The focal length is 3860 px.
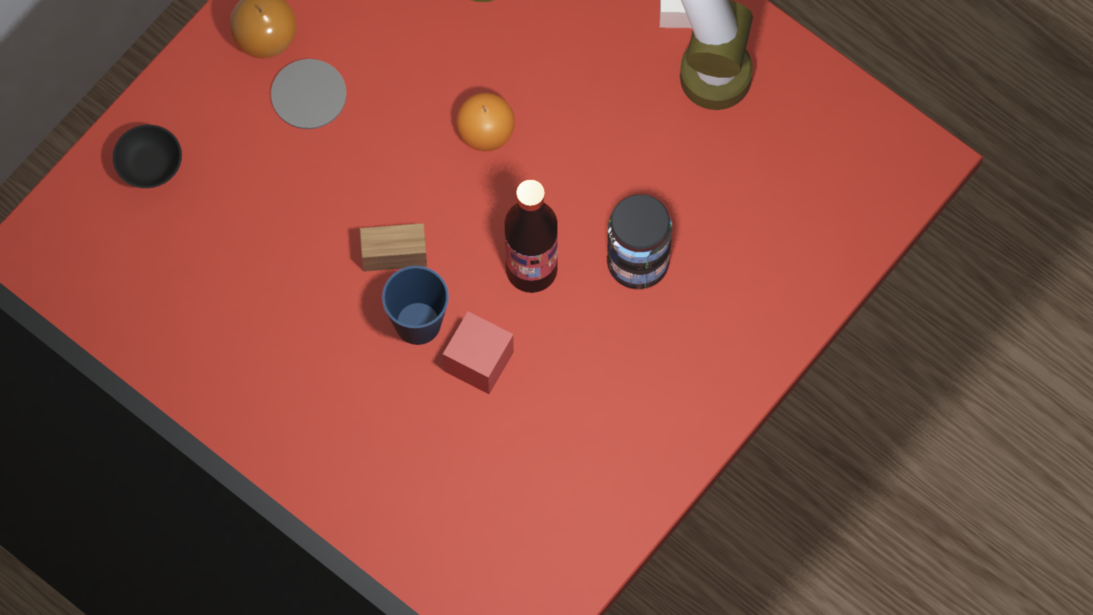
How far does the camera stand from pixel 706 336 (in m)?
4.43

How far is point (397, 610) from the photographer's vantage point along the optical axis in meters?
3.71

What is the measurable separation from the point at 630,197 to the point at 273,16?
1.599 feet

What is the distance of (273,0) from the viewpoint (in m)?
4.51

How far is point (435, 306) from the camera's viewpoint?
14.538ft

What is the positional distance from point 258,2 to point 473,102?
28.0cm

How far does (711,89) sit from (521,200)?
0.37m

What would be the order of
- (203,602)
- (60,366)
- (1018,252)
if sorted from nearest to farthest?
(60,366) < (203,602) < (1018,252)

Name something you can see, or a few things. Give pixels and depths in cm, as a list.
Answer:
- cup (416, 303): 444.5 cm
- coaster (308, 94): 453.8 cm

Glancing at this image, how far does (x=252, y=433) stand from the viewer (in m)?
4.39

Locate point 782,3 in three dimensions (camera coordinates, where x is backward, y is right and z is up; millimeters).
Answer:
(-5314, 325, 418)

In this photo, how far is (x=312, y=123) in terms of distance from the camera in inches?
178.16

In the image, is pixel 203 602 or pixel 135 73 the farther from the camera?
pixel 135 73

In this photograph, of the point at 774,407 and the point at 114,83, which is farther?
the point at 114,83

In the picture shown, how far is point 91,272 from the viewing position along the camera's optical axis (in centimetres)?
446.4

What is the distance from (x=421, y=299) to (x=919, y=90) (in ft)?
3.59

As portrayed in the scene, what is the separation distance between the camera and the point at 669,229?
4.35 metres

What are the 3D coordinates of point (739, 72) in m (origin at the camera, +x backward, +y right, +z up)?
(-4.432, 0.222, 0.270)
